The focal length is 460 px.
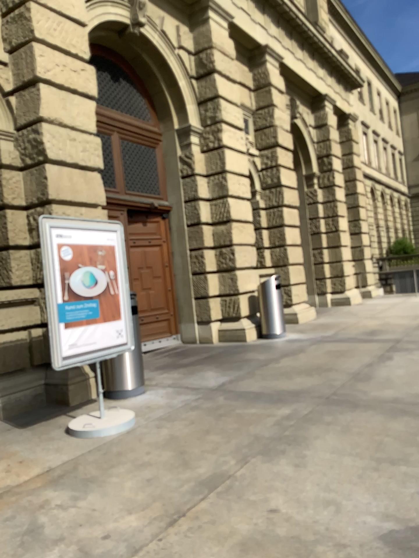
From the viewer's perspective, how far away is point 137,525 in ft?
8.52

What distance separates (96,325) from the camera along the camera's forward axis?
15.1ft

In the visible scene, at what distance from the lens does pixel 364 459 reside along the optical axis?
10.3ft

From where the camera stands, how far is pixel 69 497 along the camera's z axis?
9.95 feet

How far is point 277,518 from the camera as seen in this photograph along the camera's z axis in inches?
99.5

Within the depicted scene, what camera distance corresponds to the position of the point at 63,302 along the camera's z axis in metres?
4.32

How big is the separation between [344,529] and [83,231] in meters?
3.40

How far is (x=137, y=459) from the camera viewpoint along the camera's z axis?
3.56 m

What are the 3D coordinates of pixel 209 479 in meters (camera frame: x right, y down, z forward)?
(0.01, 1.39, 3.07)

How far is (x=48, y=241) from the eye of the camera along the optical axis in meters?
4.18

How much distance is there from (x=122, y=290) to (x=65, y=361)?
3.32ft

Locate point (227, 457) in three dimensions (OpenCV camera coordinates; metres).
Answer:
(0.14, 1.37, 3.40)

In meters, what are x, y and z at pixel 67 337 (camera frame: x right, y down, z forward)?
(-1.32, 0.61, 4.29)

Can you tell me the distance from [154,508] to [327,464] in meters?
1.19

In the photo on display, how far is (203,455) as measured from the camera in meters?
3.50
